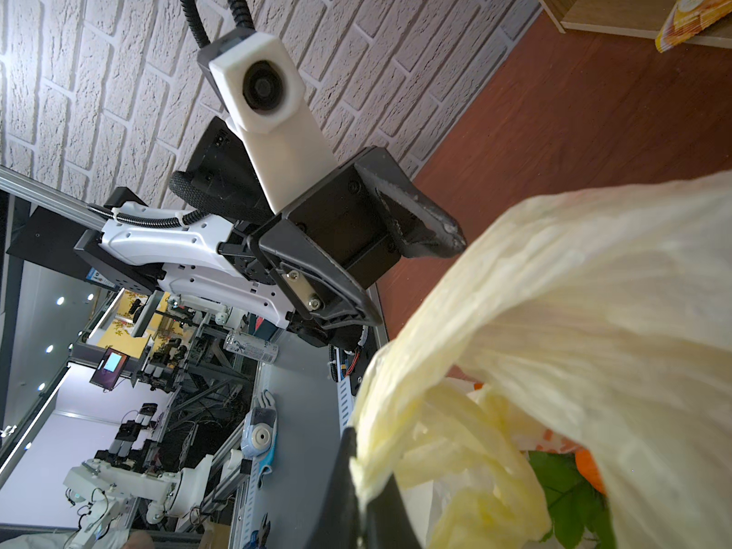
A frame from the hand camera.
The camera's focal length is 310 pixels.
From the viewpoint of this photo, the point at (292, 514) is 54cm away.
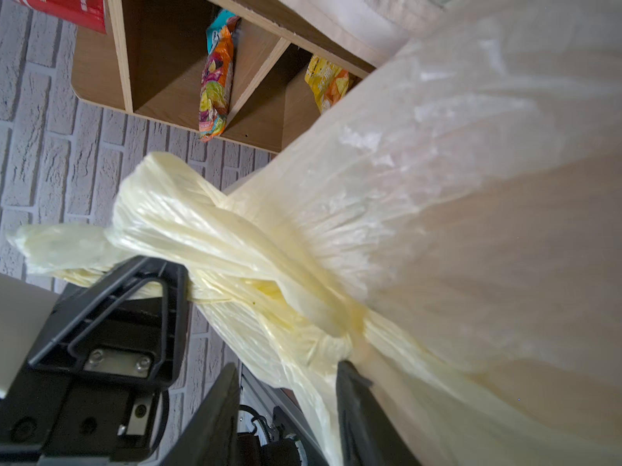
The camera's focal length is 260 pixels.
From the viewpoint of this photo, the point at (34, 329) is 12cm away.
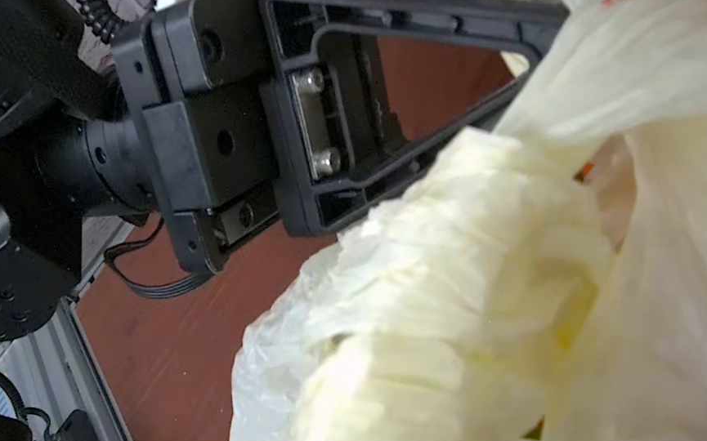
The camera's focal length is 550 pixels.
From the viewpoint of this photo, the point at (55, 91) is 16cm away.
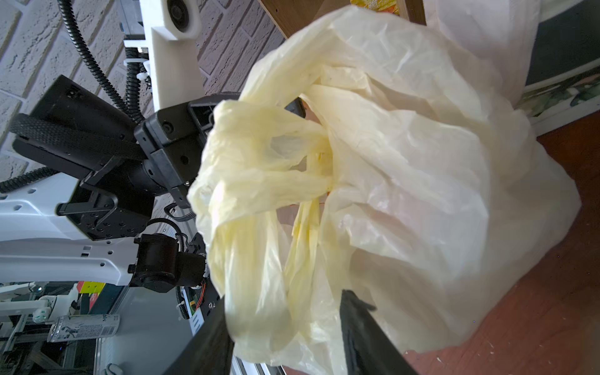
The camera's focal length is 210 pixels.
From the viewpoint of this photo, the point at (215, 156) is 8cm away.
